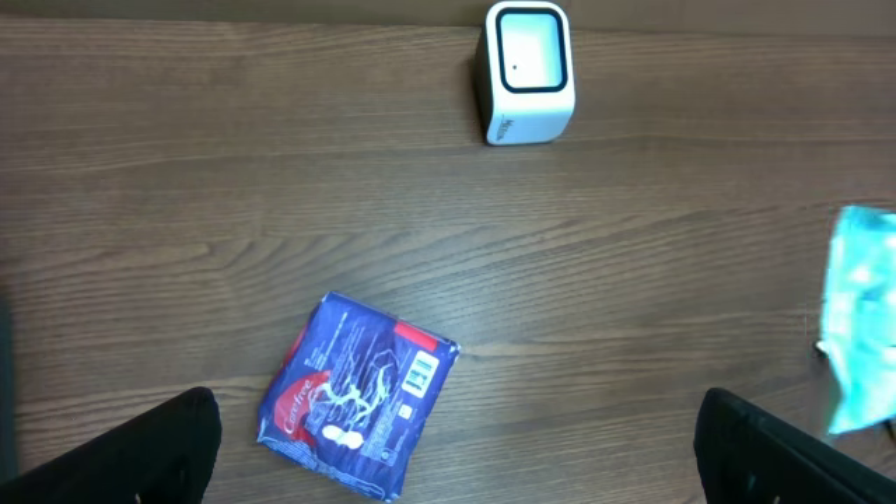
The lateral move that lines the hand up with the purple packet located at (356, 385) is 0.071 m to the left.
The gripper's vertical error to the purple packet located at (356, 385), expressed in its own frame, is 0.169 m down.
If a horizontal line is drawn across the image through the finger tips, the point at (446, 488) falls below it.
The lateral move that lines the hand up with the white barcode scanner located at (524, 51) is 0.073 m to the right.
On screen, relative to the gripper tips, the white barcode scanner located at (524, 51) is higher.
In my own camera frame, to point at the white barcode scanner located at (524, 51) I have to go up.
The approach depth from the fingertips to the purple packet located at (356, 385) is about 0.194 m.
